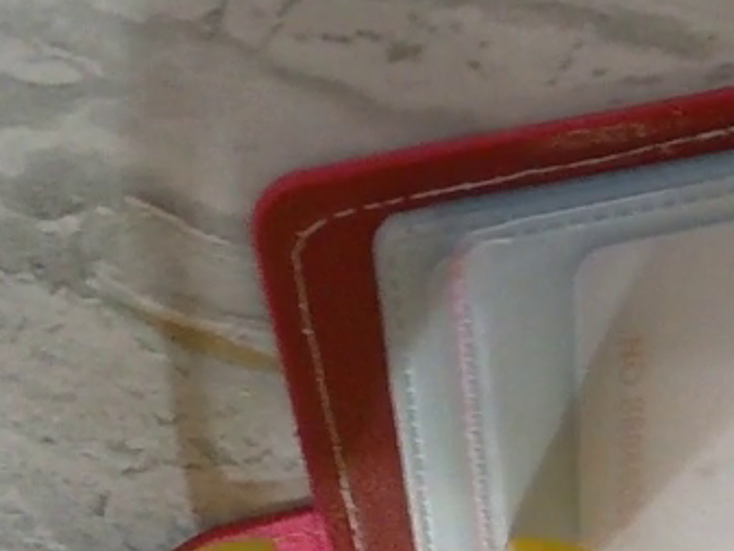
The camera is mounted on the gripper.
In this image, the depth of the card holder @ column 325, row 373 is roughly 9 cm.
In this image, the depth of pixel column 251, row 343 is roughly 9 cm.
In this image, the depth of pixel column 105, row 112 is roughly 7 cm.
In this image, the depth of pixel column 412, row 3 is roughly 7 cm.
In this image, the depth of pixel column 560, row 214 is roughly 8 cm.
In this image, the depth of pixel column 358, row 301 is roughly 8 cm.
